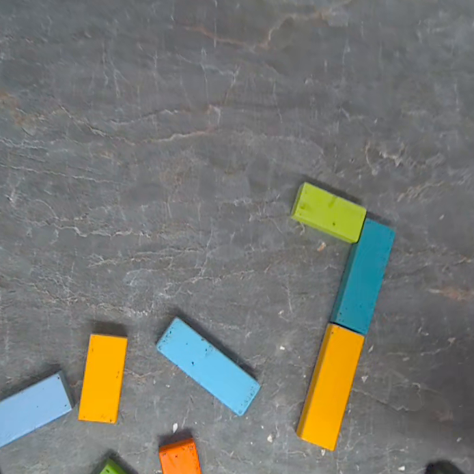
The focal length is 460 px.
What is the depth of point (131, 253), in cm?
38.3
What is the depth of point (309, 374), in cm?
38.9
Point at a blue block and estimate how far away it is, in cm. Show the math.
Pixel: (181, 344)
Edges: (165, 331), (251, 401)
Size in pixels = √((251 − 165)² + (401 − 331)²) = 111 px
Actual size ≈ 8.6 cm
Distance from the camera = focal length × actual size / size in pixels = 460 × 8.6 / 111 = 35.6 cm
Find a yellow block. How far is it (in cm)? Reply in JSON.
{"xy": [340, 350], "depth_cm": 38.2}
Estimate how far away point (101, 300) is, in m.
0.374
